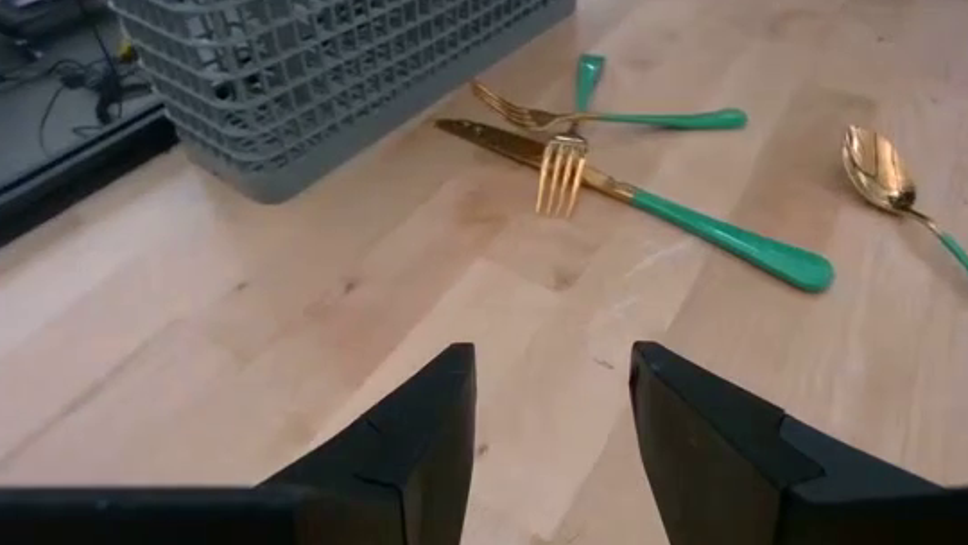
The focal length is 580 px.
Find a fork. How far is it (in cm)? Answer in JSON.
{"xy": [535, 119], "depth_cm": 33.1}
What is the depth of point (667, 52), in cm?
40.9
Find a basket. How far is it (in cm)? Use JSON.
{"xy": [303, 42], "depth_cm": 26.9}
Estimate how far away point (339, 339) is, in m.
0.24
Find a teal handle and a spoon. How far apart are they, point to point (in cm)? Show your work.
Teal handle: pixel (802, 268), depth ≈ 26.1 cm
Spoon: pixel (873, 162), depth ≈ 30.0 cm
Difference across the image ≈ 8.1 cm
Depth difference = 30.0 - 26.1 = 3.9 cm
Straight-line distance = √(difference across the image² + depth difference²) = √(8.1² + 3.9²) = 9.0 cm
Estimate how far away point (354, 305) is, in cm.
25.8
